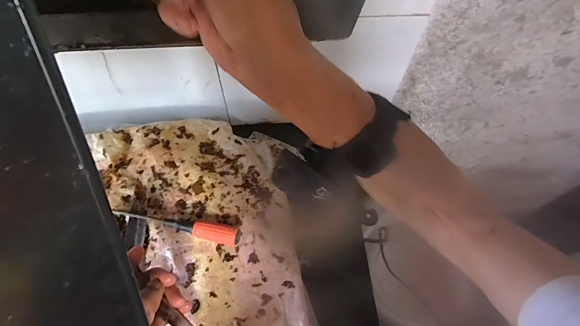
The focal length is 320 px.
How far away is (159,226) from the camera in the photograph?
1.337 feet

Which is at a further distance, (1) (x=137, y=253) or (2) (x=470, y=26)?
(2) (x=470, y=26)

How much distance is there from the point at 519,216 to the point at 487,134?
672mm

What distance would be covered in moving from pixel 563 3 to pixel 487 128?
32.3cm

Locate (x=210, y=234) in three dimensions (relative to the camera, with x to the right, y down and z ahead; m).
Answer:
(-0.098, 0.089, 0.395)

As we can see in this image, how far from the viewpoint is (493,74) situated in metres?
0.617

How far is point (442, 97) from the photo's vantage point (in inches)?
26.04

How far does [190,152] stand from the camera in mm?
498

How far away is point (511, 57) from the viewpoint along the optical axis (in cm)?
57.9

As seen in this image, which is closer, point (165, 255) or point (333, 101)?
point (333, 101)

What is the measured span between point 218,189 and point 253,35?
314 mm

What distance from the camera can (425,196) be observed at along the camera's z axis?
0.833 ft

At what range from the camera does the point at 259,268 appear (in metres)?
0.412

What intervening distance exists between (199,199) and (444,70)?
1.628ft

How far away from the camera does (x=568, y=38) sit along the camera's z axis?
549 mm

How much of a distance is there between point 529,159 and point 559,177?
0.258m

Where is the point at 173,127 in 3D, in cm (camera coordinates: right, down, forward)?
(-19.1, -5.9, 52.5)

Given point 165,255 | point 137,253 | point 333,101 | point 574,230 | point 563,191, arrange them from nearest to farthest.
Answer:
point 333,101 < point 137,253 < point 165,255 < point 563,191 < point 574,230

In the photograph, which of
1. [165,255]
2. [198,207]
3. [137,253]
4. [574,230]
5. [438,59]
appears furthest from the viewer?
[574,230]

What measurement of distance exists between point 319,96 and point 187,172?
0.333m

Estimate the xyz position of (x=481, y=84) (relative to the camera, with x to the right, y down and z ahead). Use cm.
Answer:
(38.2, -15.7, 63.9)

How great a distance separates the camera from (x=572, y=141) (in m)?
0.844
